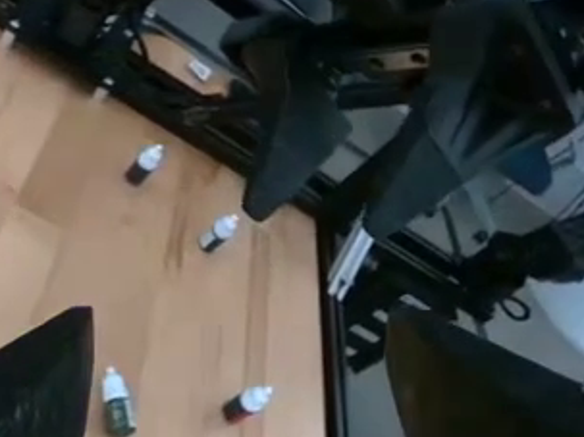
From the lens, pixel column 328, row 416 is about sixty centimetres away.
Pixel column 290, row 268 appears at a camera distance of sixty-nine centimetres.
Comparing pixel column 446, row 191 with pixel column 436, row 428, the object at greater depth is pixel column 446, row 191.
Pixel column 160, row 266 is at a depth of fifty-six centimetres.
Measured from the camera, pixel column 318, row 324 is sixty-seven centimetres away.
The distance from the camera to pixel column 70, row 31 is sixty-two centimetres.
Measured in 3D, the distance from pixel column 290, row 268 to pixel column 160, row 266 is eighteen centimetres.
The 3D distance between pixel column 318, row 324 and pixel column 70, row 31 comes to forty centimetres.
